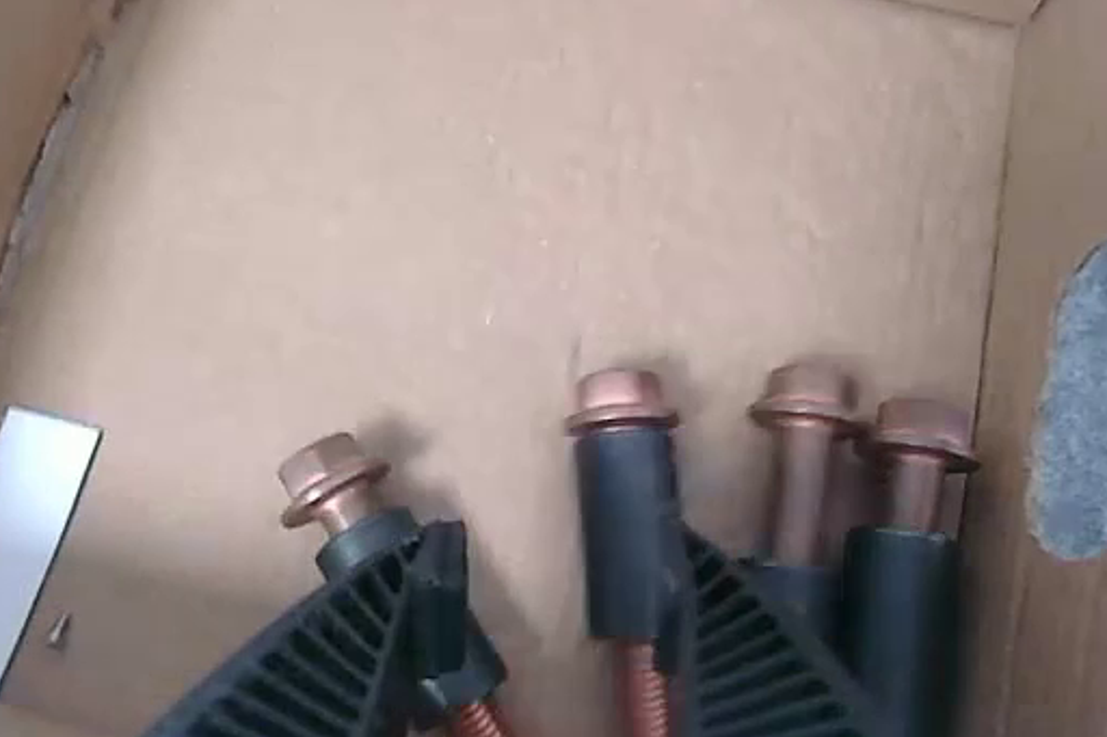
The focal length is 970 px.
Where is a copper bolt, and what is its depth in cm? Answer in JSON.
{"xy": [805, 405], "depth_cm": 16.4}
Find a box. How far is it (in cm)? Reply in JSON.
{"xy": [234, 167], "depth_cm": 19.0}
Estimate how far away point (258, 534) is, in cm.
17.3
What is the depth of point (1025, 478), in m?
0.158
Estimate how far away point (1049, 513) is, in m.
0.148
